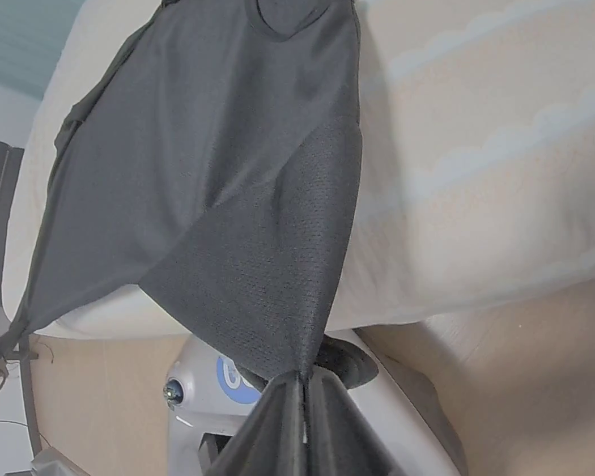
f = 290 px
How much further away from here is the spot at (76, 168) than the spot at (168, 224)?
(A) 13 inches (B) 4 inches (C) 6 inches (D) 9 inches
C
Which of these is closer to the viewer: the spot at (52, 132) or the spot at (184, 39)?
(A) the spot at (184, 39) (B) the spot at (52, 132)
A
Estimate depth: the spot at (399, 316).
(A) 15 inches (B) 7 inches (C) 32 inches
B
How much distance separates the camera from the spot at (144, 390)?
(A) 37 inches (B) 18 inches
A
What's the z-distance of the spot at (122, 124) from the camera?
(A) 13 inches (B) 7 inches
A
